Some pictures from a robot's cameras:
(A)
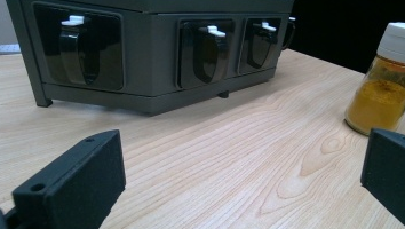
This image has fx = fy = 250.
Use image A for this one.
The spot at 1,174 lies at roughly 209 millimetres from the camera.
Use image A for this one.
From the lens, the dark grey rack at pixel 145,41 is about 258 millimetres away.
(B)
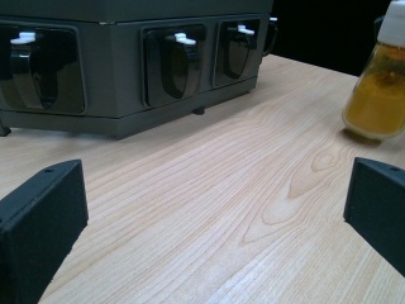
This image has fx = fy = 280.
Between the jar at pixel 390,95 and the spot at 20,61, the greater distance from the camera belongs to the jar at pixel 390,95.
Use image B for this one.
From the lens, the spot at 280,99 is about 448 millimetres away.
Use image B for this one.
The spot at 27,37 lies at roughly 222 millimetres from the camera.
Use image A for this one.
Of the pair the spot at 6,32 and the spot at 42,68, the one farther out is the spot at 6,32.
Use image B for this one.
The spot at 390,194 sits 83 millimetres from the camera.
